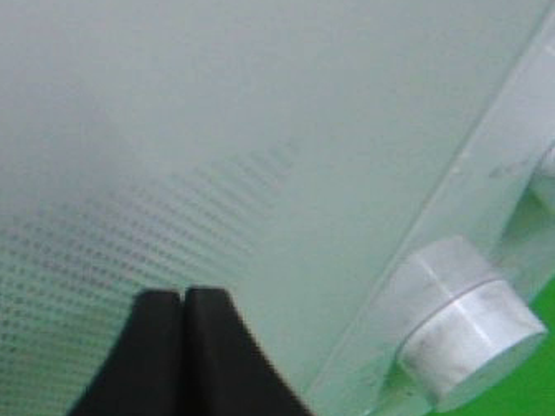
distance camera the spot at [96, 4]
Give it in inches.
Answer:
3.4 in
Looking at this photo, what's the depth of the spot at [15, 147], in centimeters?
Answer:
9.4 cm
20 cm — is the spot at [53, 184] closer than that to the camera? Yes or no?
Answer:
yes
